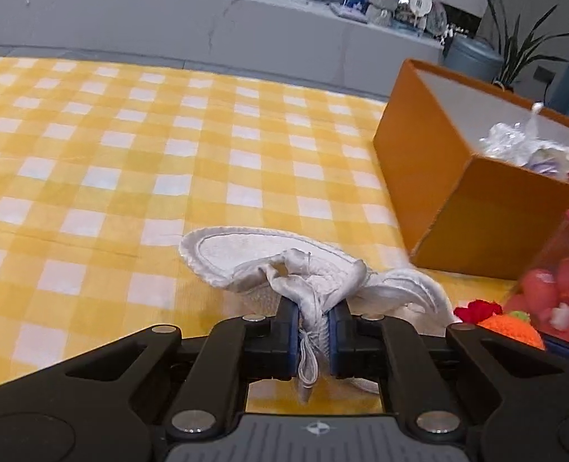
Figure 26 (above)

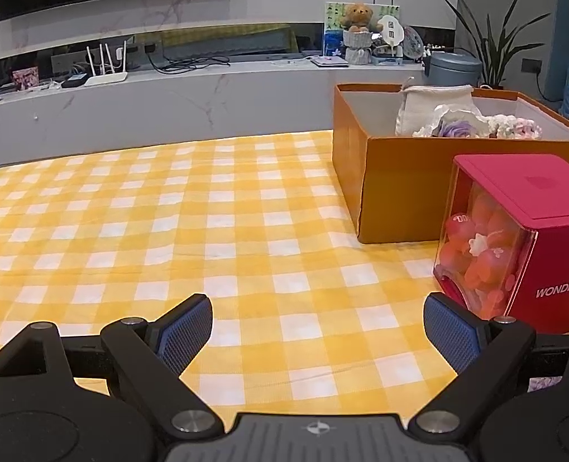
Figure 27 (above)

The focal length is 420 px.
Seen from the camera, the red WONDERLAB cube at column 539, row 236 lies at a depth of 0.223 m.
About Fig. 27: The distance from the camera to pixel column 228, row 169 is 0.567 m.
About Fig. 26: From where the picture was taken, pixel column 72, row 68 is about 0.458 m away.
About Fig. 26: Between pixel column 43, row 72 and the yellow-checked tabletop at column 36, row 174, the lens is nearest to the yellow-checked tabletop at column 36, row 174.
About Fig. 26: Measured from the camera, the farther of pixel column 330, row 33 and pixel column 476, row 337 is pixel column 330, row 33.
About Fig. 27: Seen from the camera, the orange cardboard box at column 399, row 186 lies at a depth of 0.378 m.
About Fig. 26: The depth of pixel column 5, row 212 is 0.268 m.
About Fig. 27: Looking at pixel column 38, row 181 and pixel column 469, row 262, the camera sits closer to pixel column 469, row 262.
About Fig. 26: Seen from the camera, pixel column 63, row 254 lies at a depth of 0.259 m.
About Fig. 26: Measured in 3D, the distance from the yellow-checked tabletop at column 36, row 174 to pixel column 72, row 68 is 0.227 m.
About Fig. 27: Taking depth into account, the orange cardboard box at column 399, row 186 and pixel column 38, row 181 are 0.516 m apart.
